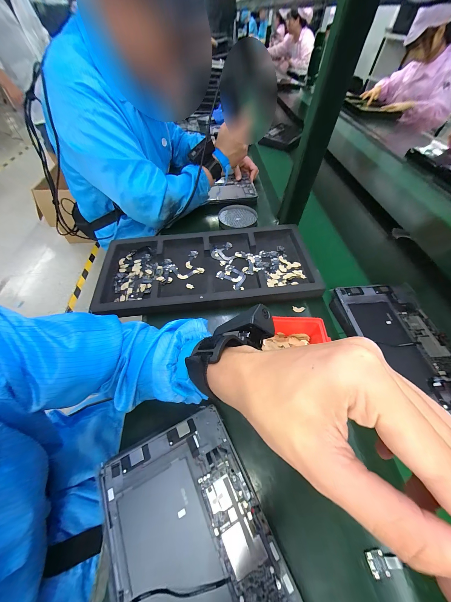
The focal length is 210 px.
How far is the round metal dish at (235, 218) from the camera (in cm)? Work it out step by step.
Opposite edges: (218, 216), (257, 216)
Real size ≈ 12.3 cm
Size in pixels = 257 − 218 = 39 px
Depth = focal length × real size ÷ size in pixels = 210 × 12.3 ÷ 39 = 66.2 cm
